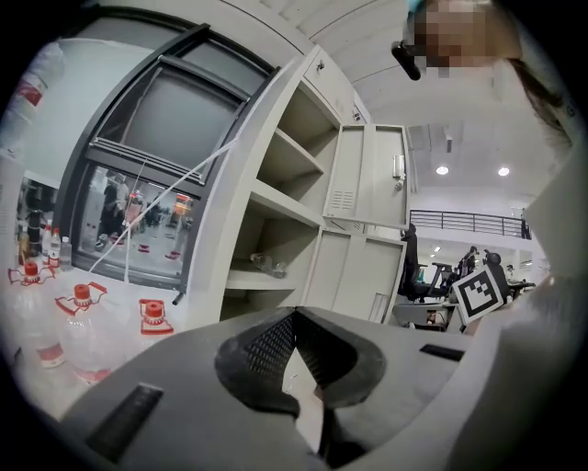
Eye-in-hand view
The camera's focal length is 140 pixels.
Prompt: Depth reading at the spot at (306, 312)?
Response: 9.9 cm.

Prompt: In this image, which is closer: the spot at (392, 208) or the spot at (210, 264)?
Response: The spot at (210, 264).

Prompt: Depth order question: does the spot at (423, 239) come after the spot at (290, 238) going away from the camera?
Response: Yep.

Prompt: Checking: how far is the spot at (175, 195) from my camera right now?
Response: 72.2 cm.

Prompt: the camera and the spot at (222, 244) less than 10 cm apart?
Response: Nope.

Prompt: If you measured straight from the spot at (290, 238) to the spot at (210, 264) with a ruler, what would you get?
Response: 33.9 cm.

